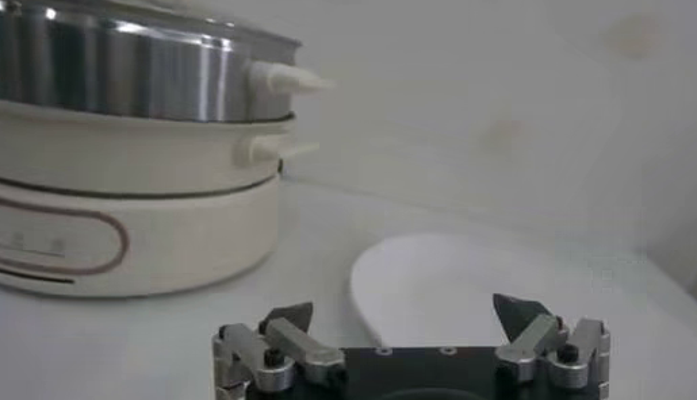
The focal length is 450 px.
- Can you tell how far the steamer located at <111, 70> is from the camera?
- From the viewpoint of this photo, the steamer located at <111, 70> is 30.5 cm away.
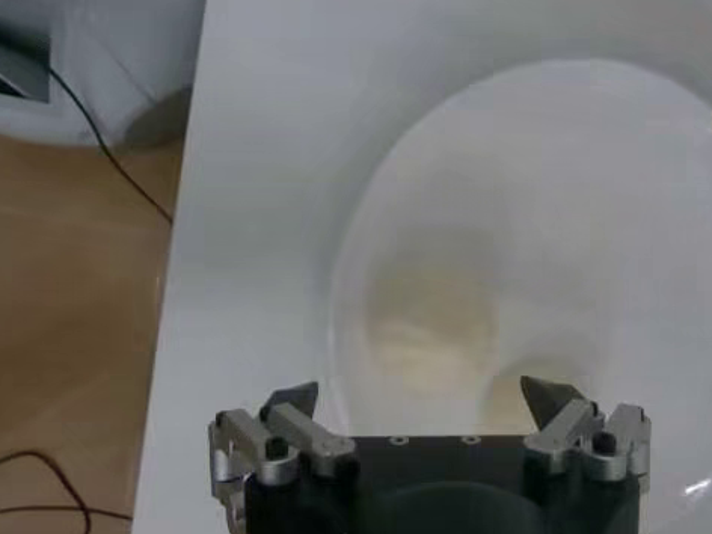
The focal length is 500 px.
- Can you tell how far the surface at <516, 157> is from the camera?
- From the viewpoint of this photo, the surface at <516, 157> is 30.1 cm away.
